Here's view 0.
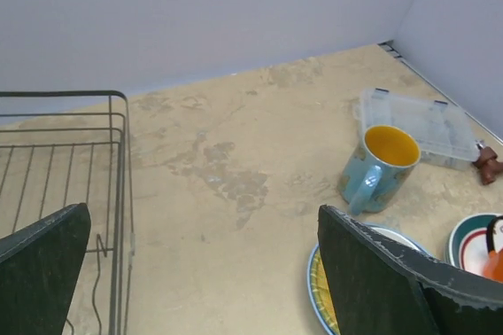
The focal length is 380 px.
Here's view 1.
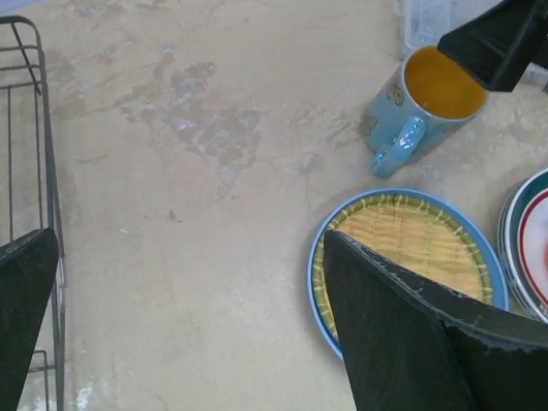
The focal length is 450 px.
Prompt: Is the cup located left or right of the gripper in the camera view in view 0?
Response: right

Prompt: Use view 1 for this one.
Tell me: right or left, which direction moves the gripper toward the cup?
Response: right

